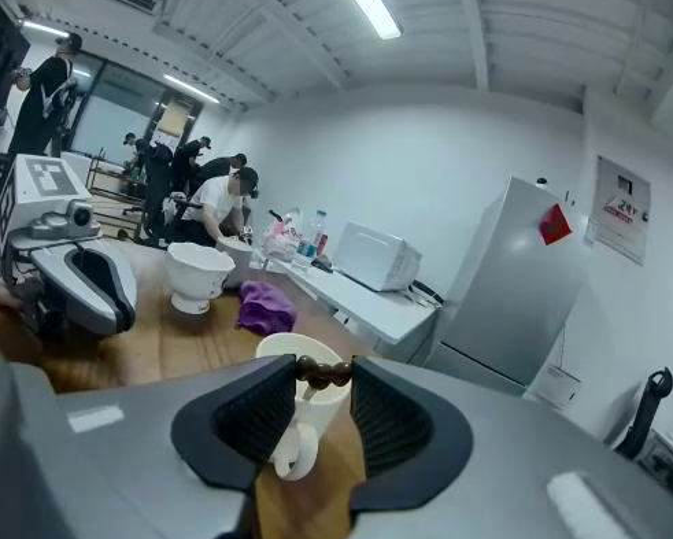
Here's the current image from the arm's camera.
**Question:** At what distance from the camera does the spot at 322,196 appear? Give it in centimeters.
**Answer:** Approx. 202.5 centimeters.

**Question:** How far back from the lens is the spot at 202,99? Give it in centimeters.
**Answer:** Approx. 296.8 centimeters.

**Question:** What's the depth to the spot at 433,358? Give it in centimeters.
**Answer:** Approx. 86.9 centimeters.

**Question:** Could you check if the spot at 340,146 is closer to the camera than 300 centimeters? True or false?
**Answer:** True.

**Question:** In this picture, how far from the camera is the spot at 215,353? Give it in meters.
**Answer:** Approx. 0.230 meters.

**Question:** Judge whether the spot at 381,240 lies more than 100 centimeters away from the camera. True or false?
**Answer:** False.

